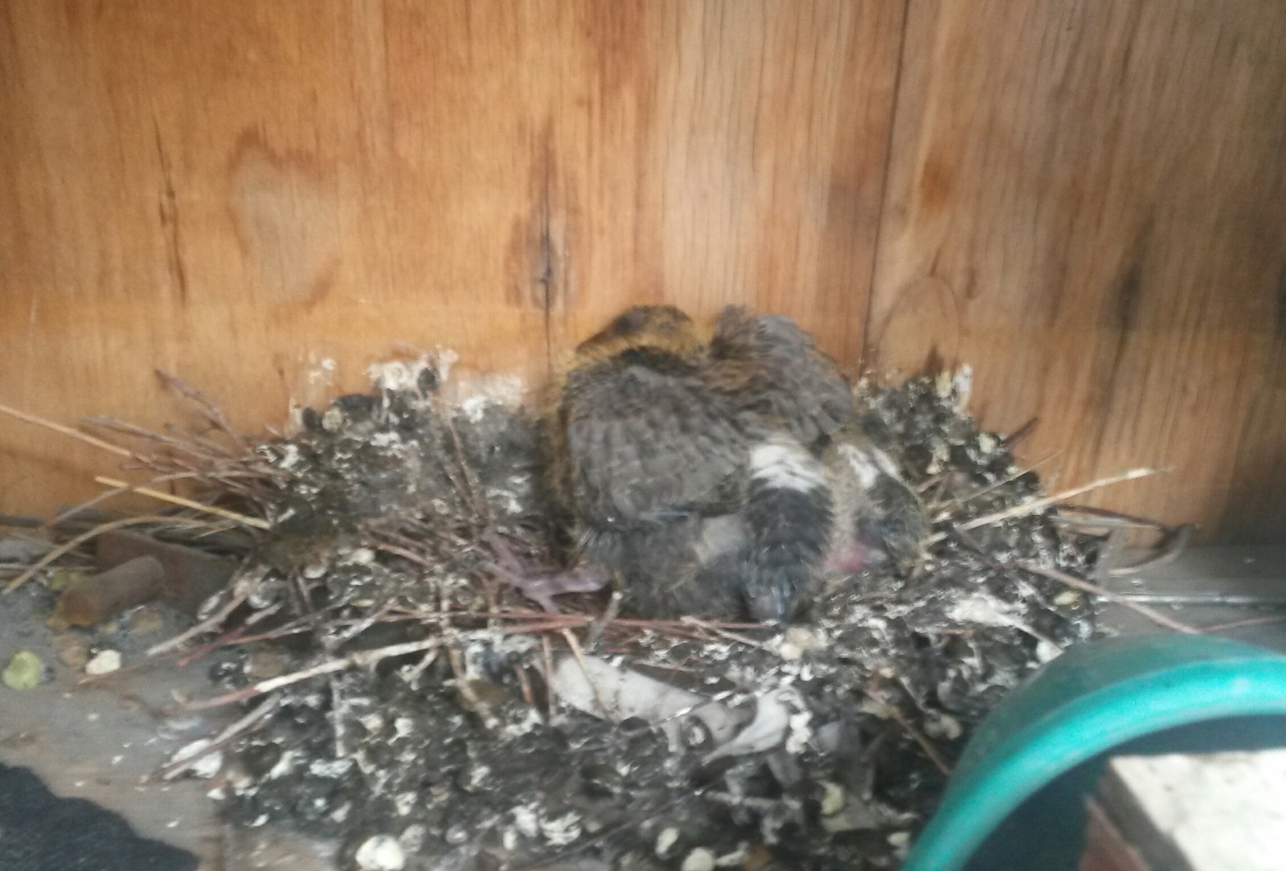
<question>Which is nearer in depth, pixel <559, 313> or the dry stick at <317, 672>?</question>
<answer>dry stick at <317, 672></answer>
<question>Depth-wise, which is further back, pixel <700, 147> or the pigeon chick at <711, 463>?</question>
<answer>pixel <700, 147></answer>
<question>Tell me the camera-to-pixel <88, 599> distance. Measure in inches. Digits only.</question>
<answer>18.9</answer>
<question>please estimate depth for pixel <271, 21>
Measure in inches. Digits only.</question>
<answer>19.1</answer>
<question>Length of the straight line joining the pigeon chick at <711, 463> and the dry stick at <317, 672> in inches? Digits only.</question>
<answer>5.7</answer>
